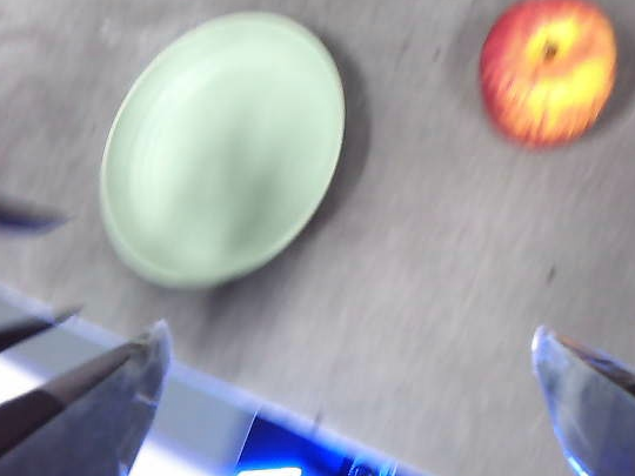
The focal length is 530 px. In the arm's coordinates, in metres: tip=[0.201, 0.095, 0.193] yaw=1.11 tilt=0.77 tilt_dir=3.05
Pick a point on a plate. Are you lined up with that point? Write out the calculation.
Plate: at (225, 140)
Going straight down, the gripper lands at: (461, 389)
Gap right in the image ≈ -0.169 m
Gap up in the image ≈ 0.186 m
Image right, in the arm's axes = (cos(yaw), sin(yaw)) = (cos(1.11), sin(1.11)) = (0.445, 0.896)
Image up, in the arm's axes = (-sin(yaw), cos(yaw)) = (-0.896, 0.445)
Move = gap right × image right + gap up × image up = -0.169 × (0.445, 0.896) + 0.186 × (-0.896, 0.445) = (-0.242, -0.069) m
Goal = tip + move = (0.201, 0.095) + (-0.242, -0.069) = (-0.041, 0.026) m
Distance to move = √((-0.242)² + (-0.069)²) = 0.252 m
Lined up (within 0.02 m)? 0.252 ≥ 0.02, so no
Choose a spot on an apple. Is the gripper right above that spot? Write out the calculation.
Apple: at (549, 49)
Going straight down, the gripper lands at: (461, 389)
Gap right in the image ≈ 0.064 m
Gap up in the image ≈ 0.161 m
Image right, in the arm's axes = (cos(yaw), sin(yaw)) = (cos(1.11), sin(1.11)) = (0.445, 0.896)
Image up, in the arm's axes = (-sin(yaw), cos(yaw)) = (-0.896, 0.445)
Move = gap right × image right + gap up × image up = 0.064 × (0.445, 0.896) + 0.161 × (-0.896, 0.445) = (-0.116, 0.129) m
Goal = tip + move = (0.201, 0.095) + (-0.116, 0.129) = (0.085, 0.224) m
Distance to move = √((-0.116)² + 0.129²) = 0.173 m
Lined up (within 0.02 m)? 0.173 ≥ 0.02, so no
